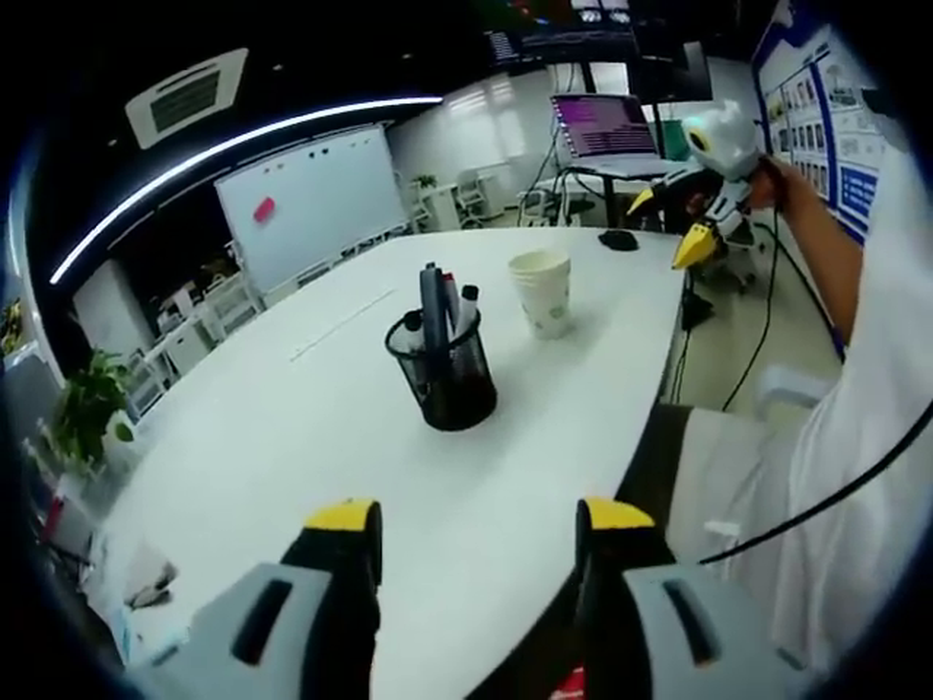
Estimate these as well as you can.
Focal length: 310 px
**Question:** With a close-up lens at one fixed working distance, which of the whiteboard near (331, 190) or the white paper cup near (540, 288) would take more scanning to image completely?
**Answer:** The whiteboard

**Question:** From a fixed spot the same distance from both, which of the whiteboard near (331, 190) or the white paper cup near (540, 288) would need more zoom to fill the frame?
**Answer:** The white paper cup

